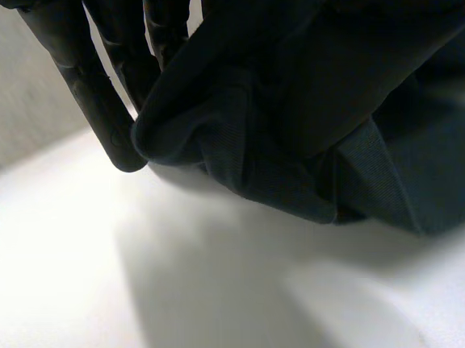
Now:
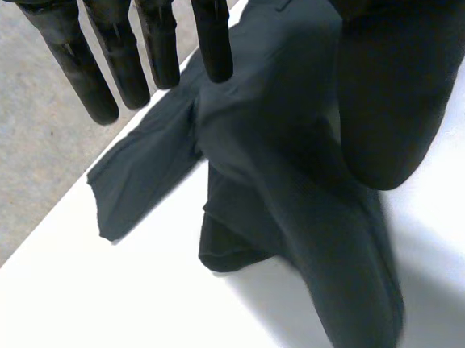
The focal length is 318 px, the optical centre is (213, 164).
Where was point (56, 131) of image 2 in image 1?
[35, 94]
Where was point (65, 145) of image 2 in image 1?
[40, 112]
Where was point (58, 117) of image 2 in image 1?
[43, 79]
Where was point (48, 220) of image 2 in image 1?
out of view
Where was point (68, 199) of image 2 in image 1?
[18, 170]
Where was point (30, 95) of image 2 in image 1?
[21, 45]
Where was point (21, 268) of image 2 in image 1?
out of view
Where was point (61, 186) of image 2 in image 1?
[18, 153]
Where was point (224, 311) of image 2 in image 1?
out of view
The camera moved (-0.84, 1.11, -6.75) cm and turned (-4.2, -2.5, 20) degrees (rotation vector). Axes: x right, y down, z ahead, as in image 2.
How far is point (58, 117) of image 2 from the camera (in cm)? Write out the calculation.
In image 1: (43, 79)
Lens distortion: small
With the camera's turn undone = (43, 79) rotated by (4.2, 2.5, -20) degrees = (35, 117)
Parallax in x = 35 - 58 = -23 px
Pixels from centre = 35 - 213 = -178 px
Depth = (focal length * move right - pixels from centre * move ahead) / parallax = (318 * (-0.84) - (-178) * (-6.75)) / (-23) = (-267.12 - 1201.5) / (-23) = -1468.62 / (-23) = 63.9 cm
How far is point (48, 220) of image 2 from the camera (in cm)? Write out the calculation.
In image 1: out of view, so can't triangulate
Estimated depth ~ 63.3 cm
